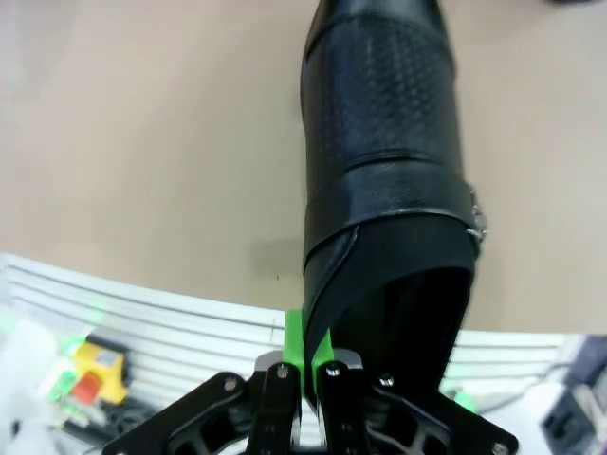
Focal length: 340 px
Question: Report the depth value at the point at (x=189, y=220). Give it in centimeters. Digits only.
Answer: 24.8

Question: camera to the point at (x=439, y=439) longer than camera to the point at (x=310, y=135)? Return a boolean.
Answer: False

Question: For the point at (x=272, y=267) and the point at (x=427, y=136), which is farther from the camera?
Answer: point at (x=272, y=267)

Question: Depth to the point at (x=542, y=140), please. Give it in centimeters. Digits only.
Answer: 21.8

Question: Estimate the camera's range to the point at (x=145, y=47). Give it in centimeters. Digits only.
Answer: 20.6

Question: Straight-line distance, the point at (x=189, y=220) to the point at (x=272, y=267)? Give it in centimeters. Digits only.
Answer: 7.2

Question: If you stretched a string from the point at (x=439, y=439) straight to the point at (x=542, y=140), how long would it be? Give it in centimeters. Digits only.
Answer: 24.4

